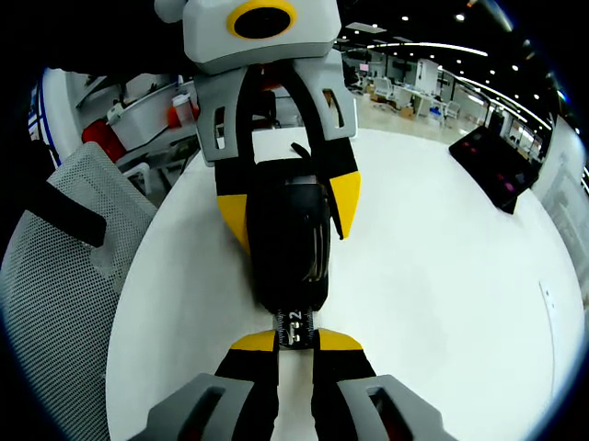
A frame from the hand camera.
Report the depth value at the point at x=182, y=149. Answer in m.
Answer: From the viewpoint of this photo, the point at x=182, y=149 is 1.164 meters away.
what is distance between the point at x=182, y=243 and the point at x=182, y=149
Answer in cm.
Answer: The point at x=182, y=243 and the point at x=182, y=149 sit about 136.5 centimeters from each other.
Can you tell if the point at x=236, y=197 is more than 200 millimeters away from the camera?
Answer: No.
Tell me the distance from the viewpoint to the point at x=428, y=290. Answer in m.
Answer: The range from the camera to the point at x=428, y=290 is 0.138 meters.
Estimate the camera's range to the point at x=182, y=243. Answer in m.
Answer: The range from the camera to the point at x=182, y=243 is 0.189 meters.
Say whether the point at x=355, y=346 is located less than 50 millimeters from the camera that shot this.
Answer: No.
